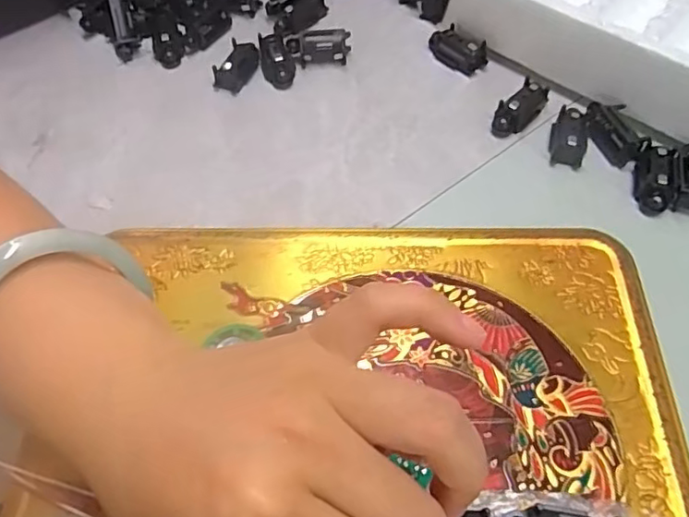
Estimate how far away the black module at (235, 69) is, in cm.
33.4
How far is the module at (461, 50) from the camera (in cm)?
33.3
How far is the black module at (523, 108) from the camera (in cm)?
30.6
